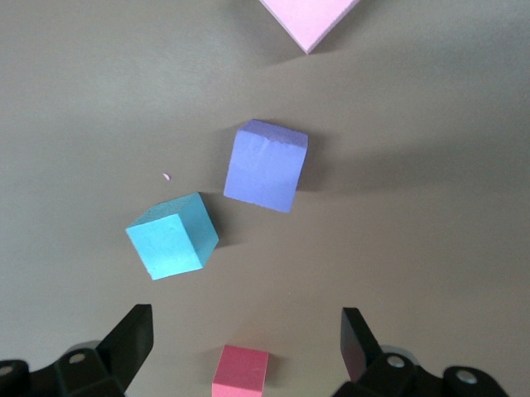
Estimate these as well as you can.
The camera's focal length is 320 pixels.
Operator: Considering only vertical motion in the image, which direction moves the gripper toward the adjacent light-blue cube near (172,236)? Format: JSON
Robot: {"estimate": "up"}
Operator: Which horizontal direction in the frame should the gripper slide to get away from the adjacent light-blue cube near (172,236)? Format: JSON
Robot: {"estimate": "right"}
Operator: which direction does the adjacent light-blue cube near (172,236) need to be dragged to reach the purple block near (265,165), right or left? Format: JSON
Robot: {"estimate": "right"}
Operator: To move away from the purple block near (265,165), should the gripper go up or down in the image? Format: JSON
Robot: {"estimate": "down"}
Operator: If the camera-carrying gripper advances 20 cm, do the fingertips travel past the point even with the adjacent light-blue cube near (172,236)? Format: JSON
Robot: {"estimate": true}
